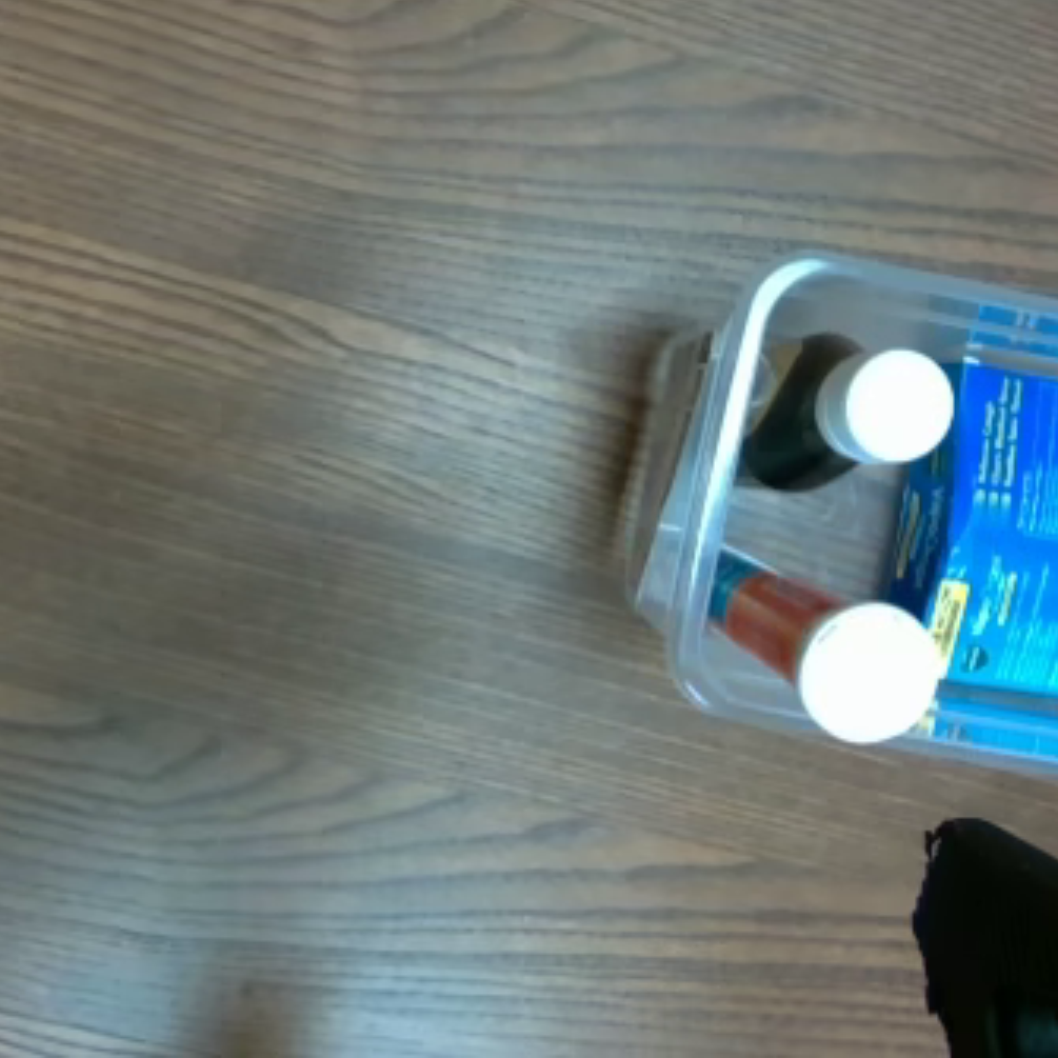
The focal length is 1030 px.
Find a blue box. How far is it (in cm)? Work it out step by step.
Location: (1031, 500)
Edge pixels: (994, 686), (1053, 379)
Span in pixels = √((1053 - 994)² + (686 - 379)²) = 313 px
True span ≈ 10.9 cm
Depth = focal length · true span / span in pixels = 1030 · 10.9 / 313 = 35.9 cm
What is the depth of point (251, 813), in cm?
37.2
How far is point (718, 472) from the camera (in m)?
0.283
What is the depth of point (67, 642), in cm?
36.2
